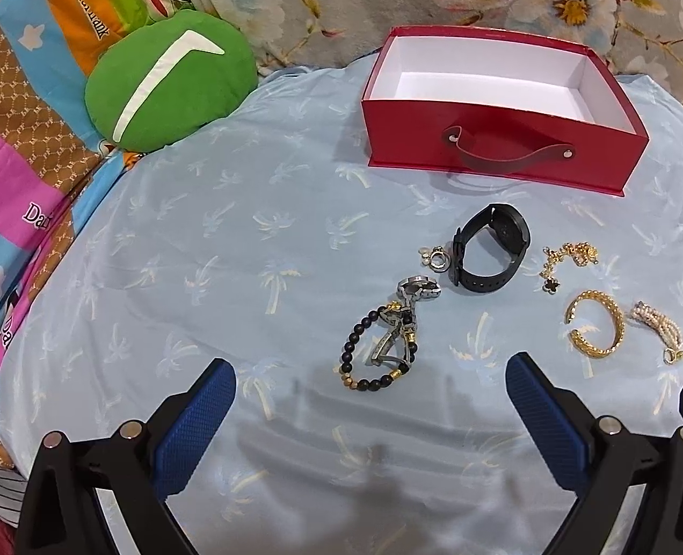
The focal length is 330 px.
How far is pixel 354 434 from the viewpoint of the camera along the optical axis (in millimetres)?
210

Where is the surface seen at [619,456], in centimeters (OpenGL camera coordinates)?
(6.2, -4.3, -4.7)

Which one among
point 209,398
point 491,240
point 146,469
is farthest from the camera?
point 491,240

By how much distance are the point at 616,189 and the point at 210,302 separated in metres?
0.475

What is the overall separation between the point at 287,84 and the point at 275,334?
1.655ft

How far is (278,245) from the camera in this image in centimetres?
32.8

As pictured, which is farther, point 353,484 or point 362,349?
point 362,349

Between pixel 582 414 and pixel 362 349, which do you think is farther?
pixel 362 349

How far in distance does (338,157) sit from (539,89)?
1.164ft

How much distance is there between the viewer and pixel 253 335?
27.1 centimetres

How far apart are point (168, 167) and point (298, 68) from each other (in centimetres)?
34.4

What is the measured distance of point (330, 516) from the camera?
0.585 ft

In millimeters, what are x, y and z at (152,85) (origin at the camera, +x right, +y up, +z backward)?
(-366, 351, -469)

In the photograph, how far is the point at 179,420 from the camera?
0.077m

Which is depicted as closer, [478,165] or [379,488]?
[379,488]

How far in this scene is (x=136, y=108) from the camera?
1.541 ft

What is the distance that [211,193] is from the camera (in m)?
0.406

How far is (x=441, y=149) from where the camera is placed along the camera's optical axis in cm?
33.4

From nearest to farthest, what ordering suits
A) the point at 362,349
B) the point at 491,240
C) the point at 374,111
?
the point at 362,349, the point at 491,240, the point at 374,111

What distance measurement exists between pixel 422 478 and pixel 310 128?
0.456 meters

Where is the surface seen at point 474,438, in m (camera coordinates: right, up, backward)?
(0.087, -0.110, -0.191)

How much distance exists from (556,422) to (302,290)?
0.790 ft

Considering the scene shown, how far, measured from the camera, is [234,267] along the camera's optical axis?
320 mm
